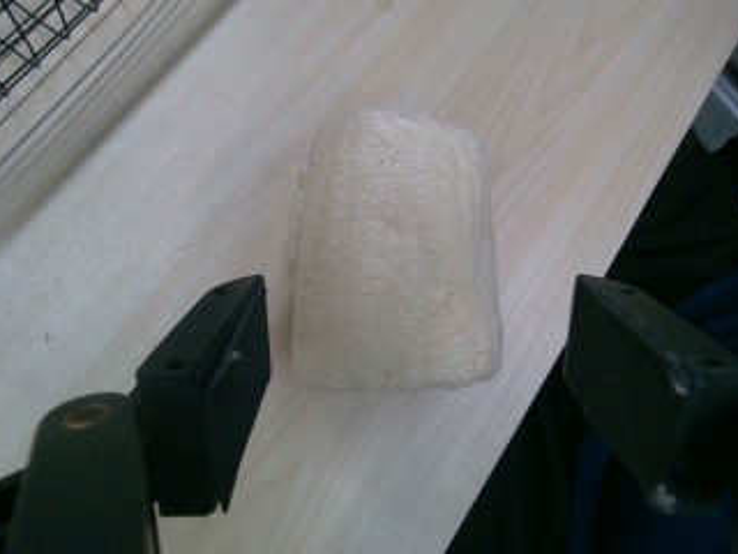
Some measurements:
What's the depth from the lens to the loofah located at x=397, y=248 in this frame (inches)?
About 5.3 inches.

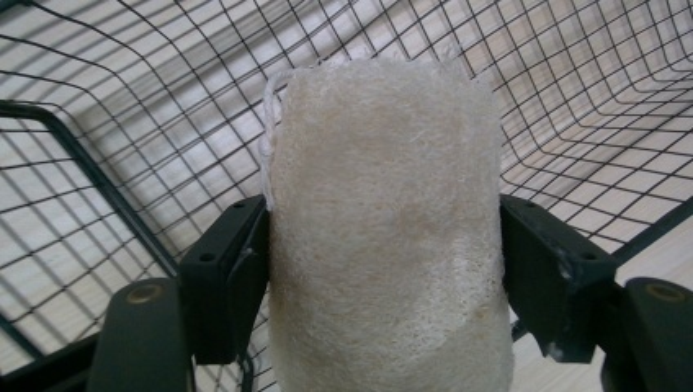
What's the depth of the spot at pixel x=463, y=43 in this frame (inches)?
About 6.9 inches.

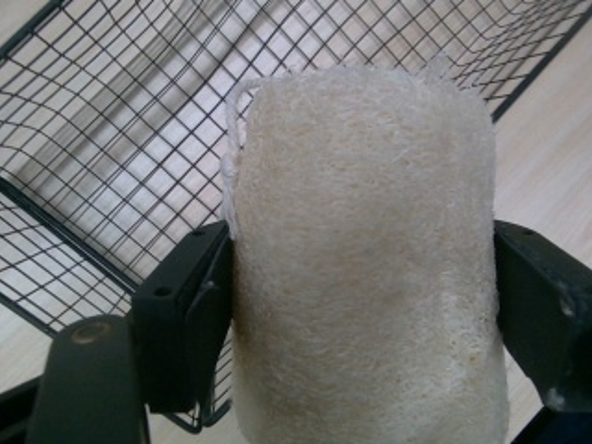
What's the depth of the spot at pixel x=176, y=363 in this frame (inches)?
About 2.7 inches.

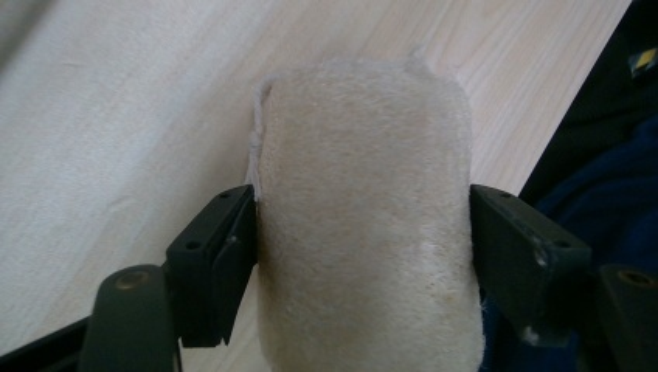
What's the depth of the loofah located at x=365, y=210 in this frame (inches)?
About 3.2 inches.

